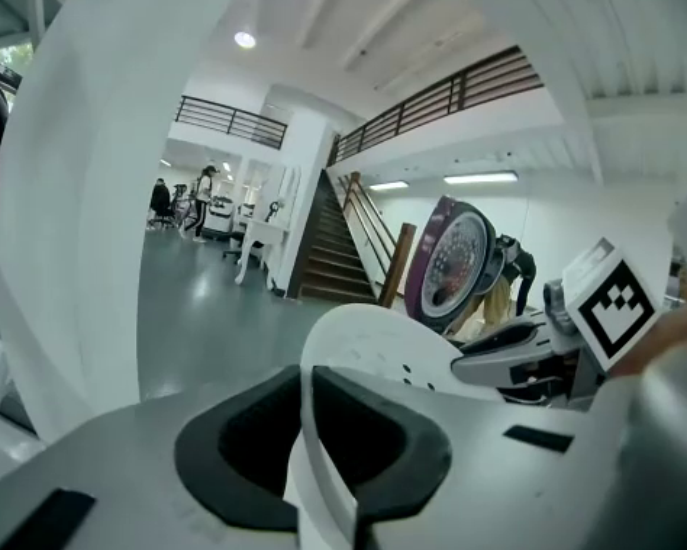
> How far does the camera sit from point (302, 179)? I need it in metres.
2.37 m
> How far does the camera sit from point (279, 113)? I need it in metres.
4.74 m
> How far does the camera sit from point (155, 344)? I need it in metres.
1.01 m
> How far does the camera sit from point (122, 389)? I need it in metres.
0.34 m
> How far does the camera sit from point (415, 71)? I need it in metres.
3.85 m
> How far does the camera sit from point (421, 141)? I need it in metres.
2.94 m
